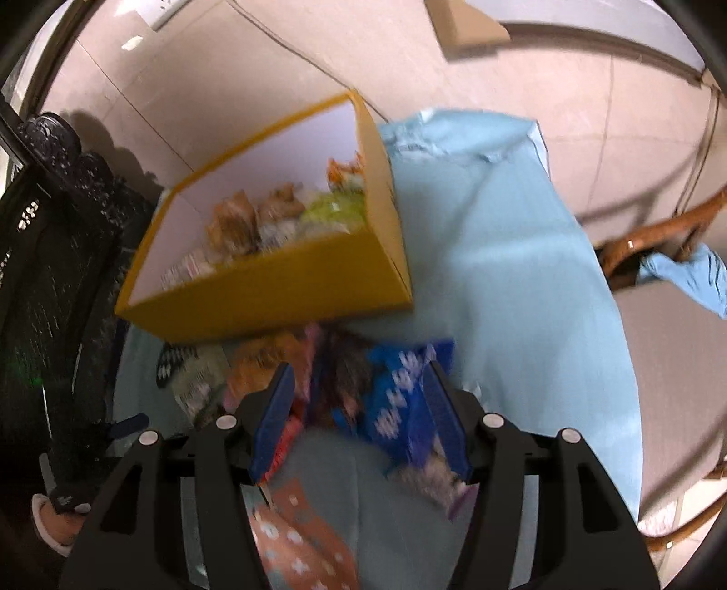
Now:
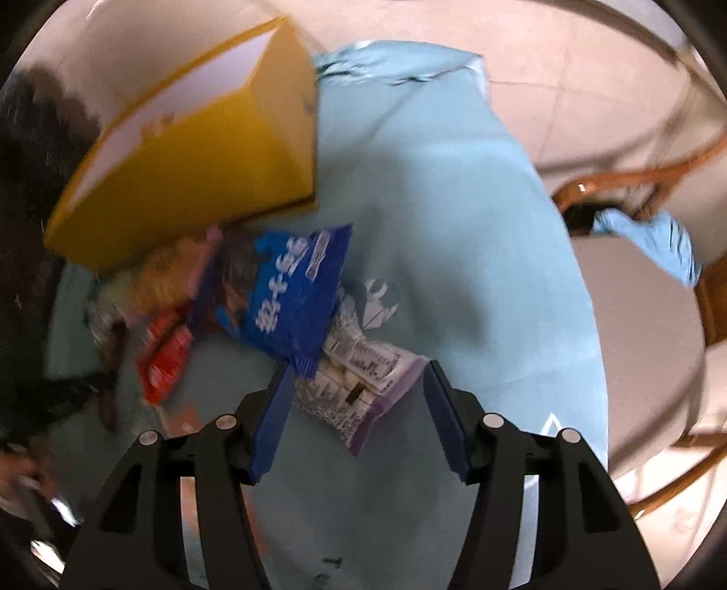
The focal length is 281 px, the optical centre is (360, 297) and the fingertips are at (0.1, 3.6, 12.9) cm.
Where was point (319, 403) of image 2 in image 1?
[427, 486]
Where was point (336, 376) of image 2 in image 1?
[441, 466]
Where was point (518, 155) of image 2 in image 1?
[585, 248]
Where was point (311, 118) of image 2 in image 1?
[396, 212]
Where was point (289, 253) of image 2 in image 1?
[404, 369]
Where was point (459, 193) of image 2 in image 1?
[538, 297]
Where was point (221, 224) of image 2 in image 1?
[320, 322]
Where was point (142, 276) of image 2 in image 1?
[242, 369]
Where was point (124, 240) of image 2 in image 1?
[214, 326]
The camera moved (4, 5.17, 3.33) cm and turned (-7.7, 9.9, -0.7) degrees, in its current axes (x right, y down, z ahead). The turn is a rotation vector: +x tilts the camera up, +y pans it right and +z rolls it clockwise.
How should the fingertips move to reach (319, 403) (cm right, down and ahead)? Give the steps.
Same point in image 1: (427, 486)
Lens distortion: too large to triangulate
Depth by eye ≈ 15.3 cm
Right of the camera ≈ -2.4 cm
Down from the camera ≈ 6.1 cm
Offset = (right, down, depth) - fingertips = (-2.4, 6.1, 15.3) - (0.1, 3.6, 12.9) = (-2.5, 2.5, 2.4) cm
Between the fingers? no
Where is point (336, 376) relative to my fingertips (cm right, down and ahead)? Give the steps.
Same point in image 1: (441, 466)
Lens distortion: too large to triangulate
Depth by eye ≈ 15.3 cm
Right of the camera ≈ -1.4 cm
Down from the camera ≈ 4.5 cm
Offset = (right, down, depth) - fingertips = (-1.4, 4.5, 15.3) - (0.1, 3.6, 12.9) = (-1.5, 0.9, 2.4) cm
Between the fingers? no
